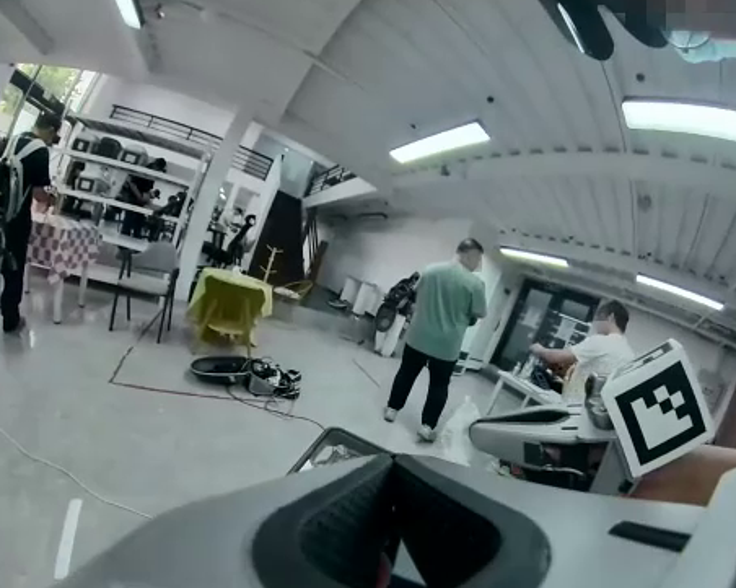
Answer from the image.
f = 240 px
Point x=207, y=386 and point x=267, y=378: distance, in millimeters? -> 441 mm.
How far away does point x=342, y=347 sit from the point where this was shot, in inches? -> 139.4 in.
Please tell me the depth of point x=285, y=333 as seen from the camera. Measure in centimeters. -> 325.3 cm.
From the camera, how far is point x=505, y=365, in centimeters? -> 491.3 cm.
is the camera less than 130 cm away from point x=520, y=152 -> No.
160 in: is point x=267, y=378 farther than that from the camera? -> No.
